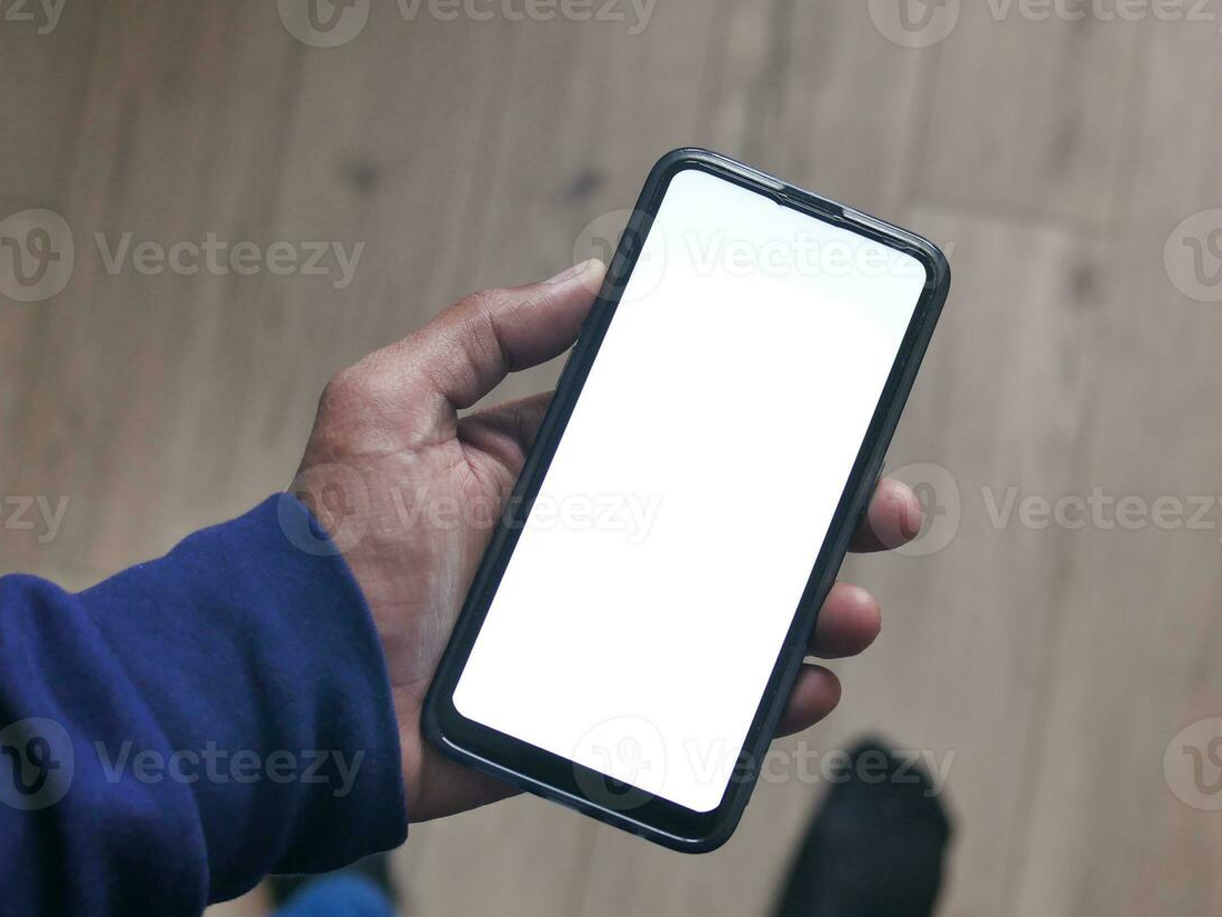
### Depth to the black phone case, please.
353 mm

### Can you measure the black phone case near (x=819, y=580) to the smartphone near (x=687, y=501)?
36 mm

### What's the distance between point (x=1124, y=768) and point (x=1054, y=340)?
133 mm

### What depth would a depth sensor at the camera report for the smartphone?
355 mm

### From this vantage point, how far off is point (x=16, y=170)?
475 mm

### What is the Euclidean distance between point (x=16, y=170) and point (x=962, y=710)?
342 mm

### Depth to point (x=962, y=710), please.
458 mm

